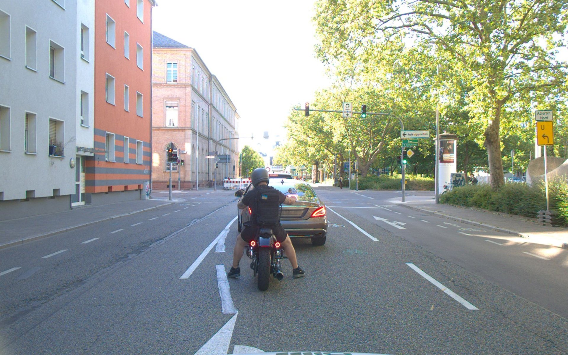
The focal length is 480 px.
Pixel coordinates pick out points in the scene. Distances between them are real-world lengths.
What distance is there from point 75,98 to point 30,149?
3750 millimetres

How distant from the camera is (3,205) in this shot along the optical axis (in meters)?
14.8

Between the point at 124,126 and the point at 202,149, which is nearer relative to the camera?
the point at 124,126

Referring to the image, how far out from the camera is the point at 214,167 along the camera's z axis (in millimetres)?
63502

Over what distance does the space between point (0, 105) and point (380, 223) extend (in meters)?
12.4

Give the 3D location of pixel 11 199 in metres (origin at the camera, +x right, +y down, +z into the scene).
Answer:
(-8.67, 0.74, 14.97)

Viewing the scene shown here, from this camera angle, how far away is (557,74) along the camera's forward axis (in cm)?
1878

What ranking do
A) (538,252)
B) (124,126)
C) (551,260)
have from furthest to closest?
(124,126)
(538,252)
(551,260)

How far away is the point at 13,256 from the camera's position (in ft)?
30.9

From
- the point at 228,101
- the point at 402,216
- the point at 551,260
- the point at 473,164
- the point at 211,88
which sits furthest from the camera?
the point at 228,101

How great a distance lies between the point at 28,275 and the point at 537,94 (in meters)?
21.5

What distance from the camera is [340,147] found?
69.2m

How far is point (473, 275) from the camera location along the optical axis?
7599 mm

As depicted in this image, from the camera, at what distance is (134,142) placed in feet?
90.7

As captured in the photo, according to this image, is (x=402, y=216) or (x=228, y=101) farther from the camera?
(x=228, y=101)

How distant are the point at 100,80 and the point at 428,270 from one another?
1909 cm

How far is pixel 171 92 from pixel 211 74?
11.8 m

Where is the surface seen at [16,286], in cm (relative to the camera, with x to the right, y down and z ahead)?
(-392, 153, 689)

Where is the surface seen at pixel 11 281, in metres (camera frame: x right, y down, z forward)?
(-4.20, 1.54, 7.22)

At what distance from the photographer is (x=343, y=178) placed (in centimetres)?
6285

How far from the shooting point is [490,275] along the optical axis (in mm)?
7740

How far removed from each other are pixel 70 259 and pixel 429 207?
18.2 meters

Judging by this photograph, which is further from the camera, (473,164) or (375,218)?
(473,164)
